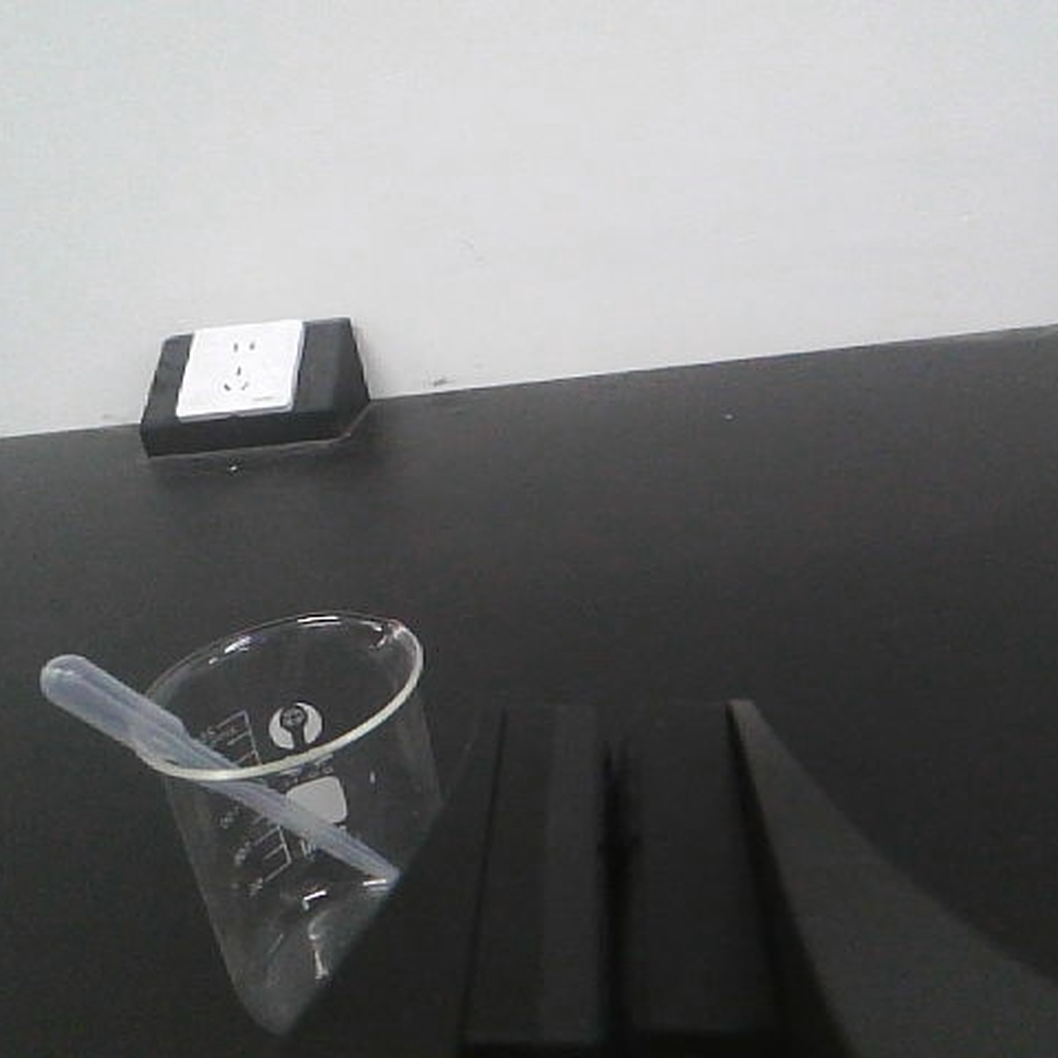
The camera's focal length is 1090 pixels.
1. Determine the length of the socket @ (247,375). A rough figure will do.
15 centimeters
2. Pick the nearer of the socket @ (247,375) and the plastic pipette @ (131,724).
the plastic pipette
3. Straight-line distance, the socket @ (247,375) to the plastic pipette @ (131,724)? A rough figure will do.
57 centimeters
